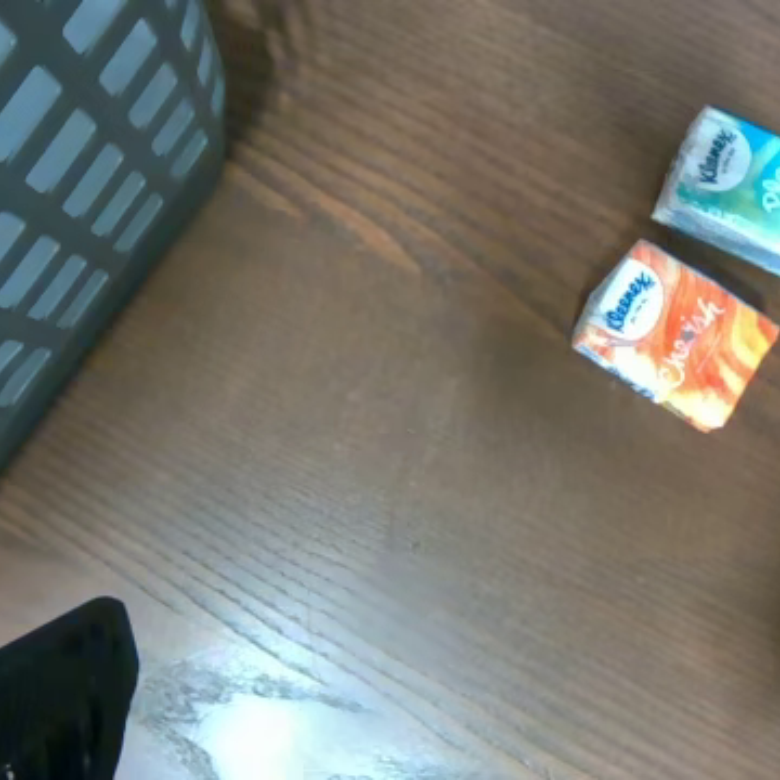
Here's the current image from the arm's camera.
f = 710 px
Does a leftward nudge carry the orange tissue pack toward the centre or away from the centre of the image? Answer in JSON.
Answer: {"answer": "toward the centre"}
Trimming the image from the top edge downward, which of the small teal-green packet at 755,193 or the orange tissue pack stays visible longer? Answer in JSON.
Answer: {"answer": "the orange tissue pack"}
